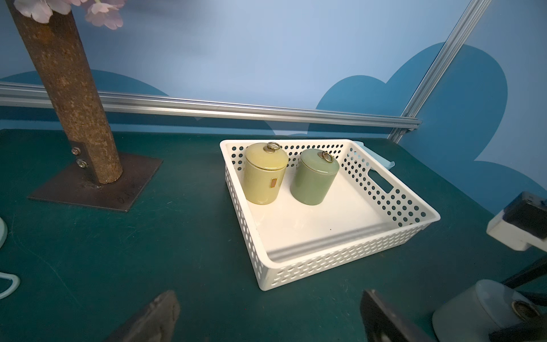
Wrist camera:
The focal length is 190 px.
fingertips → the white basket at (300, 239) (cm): 24.2
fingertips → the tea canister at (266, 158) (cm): 24.7
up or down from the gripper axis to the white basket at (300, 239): down
